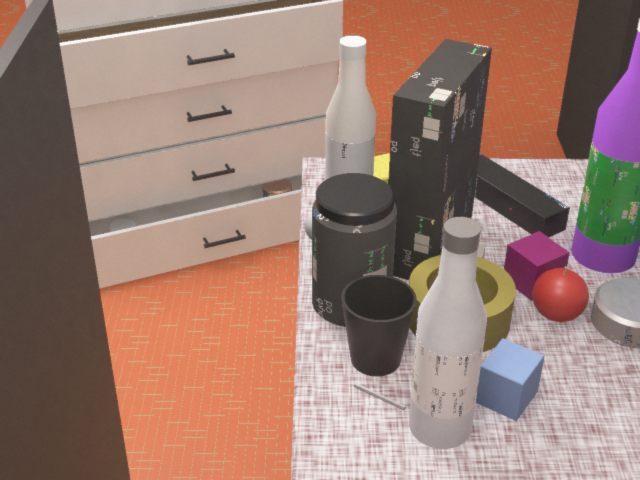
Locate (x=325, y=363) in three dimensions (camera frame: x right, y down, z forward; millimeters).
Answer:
(6, 127, 989)

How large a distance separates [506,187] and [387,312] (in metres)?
0.30

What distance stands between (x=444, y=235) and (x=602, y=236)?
0.38m

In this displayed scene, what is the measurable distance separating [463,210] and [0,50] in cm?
56.5

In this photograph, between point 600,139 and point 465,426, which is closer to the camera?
point 465,426

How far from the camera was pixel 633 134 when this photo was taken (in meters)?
1.01

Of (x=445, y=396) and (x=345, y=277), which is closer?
(x=445, y=396)

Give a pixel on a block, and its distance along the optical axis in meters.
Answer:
(509, 379), 0.901 meters

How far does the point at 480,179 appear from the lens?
4.015 feet

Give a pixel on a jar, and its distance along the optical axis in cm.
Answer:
(350, 237), 95.9 cm

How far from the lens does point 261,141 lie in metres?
2.29

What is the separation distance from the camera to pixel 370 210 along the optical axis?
0.95 m

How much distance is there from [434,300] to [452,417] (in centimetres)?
12.5

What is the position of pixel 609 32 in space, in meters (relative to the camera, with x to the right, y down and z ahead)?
(0.714, -0.512, 2.367)

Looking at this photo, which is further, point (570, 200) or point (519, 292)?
point (570, 200)

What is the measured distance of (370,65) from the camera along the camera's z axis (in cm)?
328.6

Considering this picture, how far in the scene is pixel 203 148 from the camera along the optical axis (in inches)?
87.92

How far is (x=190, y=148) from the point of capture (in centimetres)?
221.9

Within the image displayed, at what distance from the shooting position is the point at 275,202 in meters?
2.33
